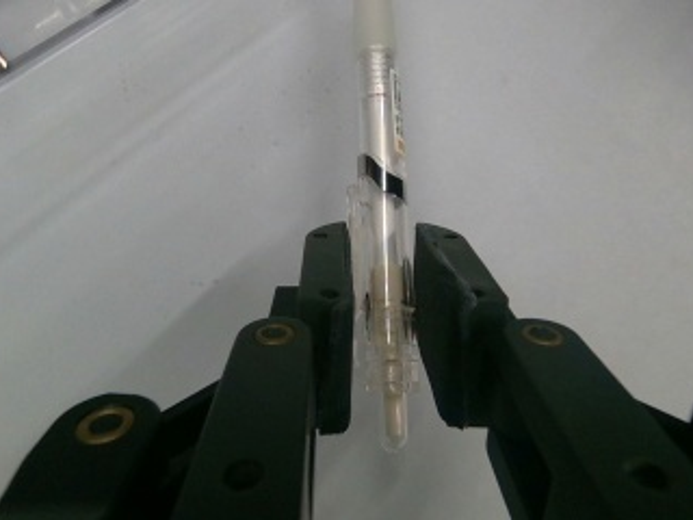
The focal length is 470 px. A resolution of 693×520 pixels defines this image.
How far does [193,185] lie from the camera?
132 mm

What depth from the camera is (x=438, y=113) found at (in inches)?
6.15

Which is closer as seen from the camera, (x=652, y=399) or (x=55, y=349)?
(x=55, y=349)

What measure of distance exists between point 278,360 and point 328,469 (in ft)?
0.21

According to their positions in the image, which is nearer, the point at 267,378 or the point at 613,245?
the point at 267,378

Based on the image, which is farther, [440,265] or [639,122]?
[639,122]

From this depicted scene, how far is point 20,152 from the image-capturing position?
125 mm

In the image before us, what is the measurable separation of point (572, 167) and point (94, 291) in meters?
0.15

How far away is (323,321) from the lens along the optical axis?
0.256 ft

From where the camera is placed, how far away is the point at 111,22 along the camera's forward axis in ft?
0.47

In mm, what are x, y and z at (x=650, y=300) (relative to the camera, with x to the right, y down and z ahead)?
(98, 13, 150)

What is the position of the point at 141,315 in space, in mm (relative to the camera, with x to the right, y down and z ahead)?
(-52, 14, 119)

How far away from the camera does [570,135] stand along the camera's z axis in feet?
0.54

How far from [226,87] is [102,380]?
3.54 inches

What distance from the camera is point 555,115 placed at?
0.544 ft

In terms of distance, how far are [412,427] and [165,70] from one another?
12.6 centimetres

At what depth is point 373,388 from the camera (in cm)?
9.5
